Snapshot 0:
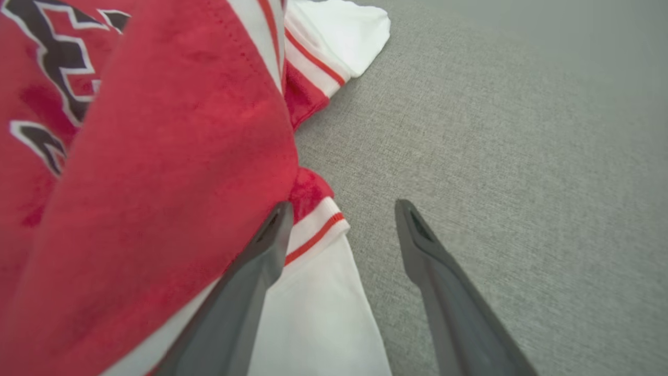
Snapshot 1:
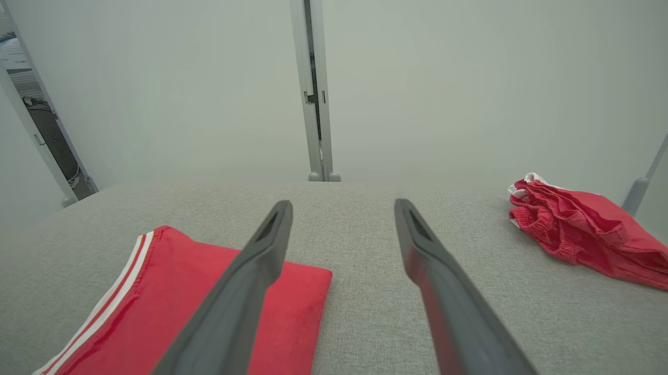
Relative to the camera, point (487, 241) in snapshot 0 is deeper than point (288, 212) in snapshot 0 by 2.3 cm.
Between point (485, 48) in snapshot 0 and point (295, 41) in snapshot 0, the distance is 18.2 cm.
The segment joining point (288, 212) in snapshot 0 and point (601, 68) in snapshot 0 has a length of 35.6 cm.
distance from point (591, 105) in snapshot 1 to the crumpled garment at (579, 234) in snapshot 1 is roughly 62.8 cm
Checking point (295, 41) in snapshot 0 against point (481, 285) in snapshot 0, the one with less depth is point (481, 285) in snapshot 0.
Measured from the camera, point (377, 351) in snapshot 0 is 10.3 cm away.
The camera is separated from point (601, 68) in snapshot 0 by 25.2 cm.
